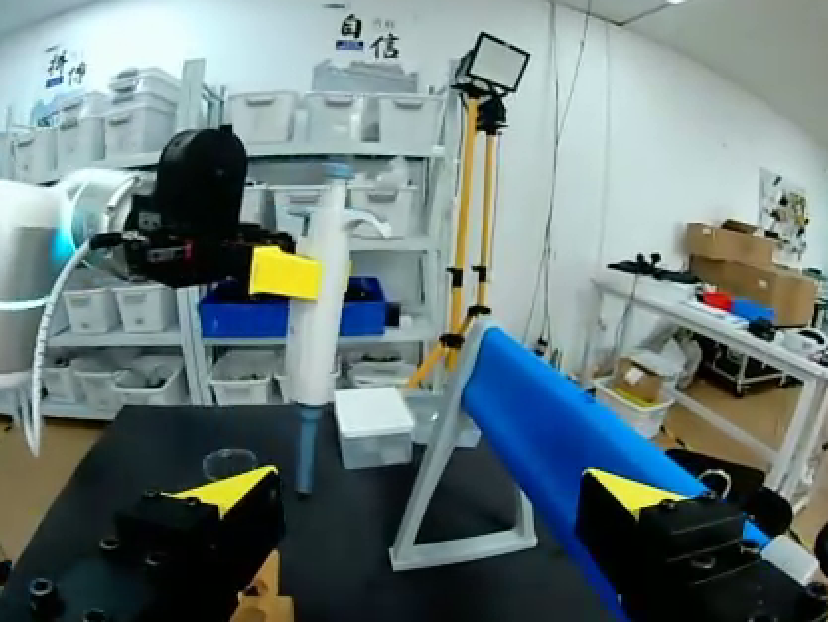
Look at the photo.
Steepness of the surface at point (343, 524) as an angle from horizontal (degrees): 0
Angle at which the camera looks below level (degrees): 15
